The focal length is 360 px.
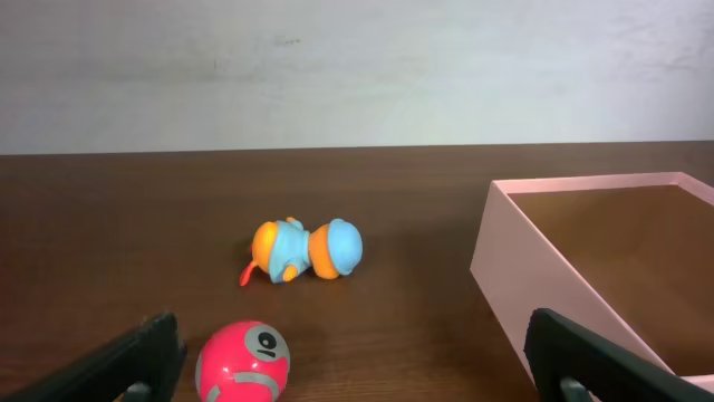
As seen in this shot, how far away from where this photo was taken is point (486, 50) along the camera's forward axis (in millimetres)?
573

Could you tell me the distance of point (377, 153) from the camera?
61.0cm

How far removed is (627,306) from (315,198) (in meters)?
0.35

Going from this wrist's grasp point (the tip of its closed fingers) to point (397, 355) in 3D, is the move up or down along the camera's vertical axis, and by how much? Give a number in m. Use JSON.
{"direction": "down", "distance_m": 0.086}

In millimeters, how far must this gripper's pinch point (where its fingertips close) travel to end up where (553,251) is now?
190

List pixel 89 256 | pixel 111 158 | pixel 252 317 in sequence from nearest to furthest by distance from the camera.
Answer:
pixel 252 317 < pixel 89 256 < pixel 111 158

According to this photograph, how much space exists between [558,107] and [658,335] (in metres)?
0.45

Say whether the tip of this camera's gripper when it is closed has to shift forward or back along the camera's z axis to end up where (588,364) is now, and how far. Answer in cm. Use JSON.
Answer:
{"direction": "back", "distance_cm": 2.4}

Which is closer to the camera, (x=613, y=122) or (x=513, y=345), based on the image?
(x=513, y=345)

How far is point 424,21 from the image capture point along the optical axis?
1.780 feet

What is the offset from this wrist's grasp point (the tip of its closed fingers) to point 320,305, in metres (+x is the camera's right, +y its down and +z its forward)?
(-0.032, 0.059, 0.229)

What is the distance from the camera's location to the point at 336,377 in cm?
26.5

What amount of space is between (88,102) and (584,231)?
691 mm

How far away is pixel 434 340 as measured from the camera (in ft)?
0.96

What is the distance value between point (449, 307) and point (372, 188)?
224 millimetres

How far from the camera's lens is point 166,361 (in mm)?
87

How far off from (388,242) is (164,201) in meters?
0.30

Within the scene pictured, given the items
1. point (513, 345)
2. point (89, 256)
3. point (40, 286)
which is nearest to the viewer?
point (513, 345)

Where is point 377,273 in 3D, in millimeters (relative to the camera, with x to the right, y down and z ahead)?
(19, 71, 362)

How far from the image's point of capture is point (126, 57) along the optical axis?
0.53 meters

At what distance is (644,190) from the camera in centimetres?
32.9

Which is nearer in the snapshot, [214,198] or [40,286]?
[40,286]

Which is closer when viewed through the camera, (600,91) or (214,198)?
(214,198)

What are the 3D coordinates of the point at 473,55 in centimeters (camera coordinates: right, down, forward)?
(18.4, -23.4, 57.5)

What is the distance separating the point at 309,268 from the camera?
36.4cm

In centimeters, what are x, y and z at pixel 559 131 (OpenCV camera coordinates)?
(36.7, -12.9, 65.7)

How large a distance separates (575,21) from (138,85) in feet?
2.24
